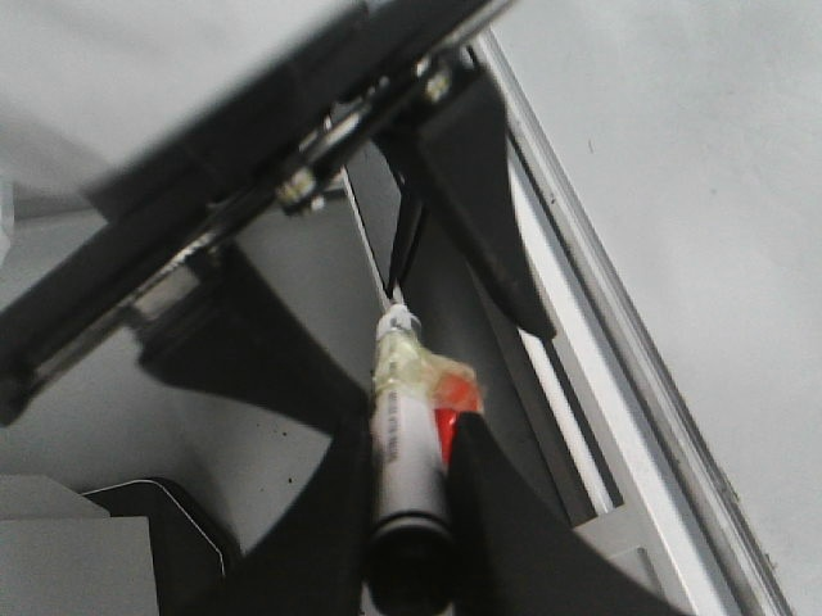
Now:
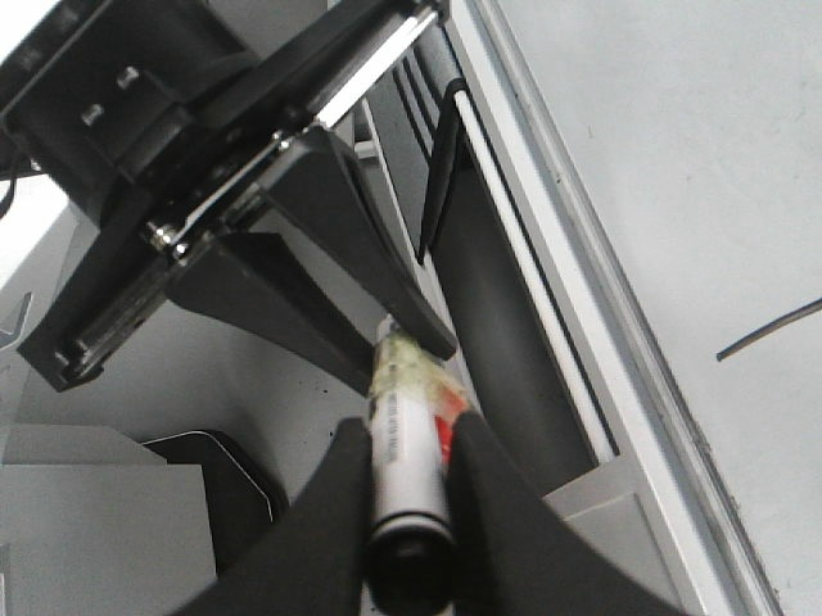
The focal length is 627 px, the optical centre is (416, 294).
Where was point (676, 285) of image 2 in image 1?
[695, 312]
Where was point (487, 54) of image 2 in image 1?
hidden
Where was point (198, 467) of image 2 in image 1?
[144, 519]
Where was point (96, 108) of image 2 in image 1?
moved
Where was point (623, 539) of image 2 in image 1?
hidden
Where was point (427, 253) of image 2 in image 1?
[396, 286]
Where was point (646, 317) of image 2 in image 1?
[658, 349]
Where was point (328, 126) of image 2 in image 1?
moved
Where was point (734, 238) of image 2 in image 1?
[771, 255]
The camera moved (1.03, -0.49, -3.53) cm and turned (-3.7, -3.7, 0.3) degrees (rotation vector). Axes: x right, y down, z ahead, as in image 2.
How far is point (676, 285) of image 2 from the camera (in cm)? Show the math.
Same point in image 1: (695, 312)
Lens distortion: small
Corrected for the turn = (695, 312) rotated by (3.7, 3.7, -0.3) degrees = (745, 270)
Parallax in x = 745 - 676 = 69 px
Pixels from centre = 745 - 416 = 329 px
Depth = (focal length * move right - pixels from centre * move ahead) / parallax = (627 * 1.03 - 329 * (-3.53)) / 69 = (645.81 - (-1161.37)) / 69 = 1807.18 / 69 = 26.2 cm
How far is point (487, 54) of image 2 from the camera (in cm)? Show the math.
Same point in image 1: hidden, so can't triangulate
Depth: about 42.6 cm
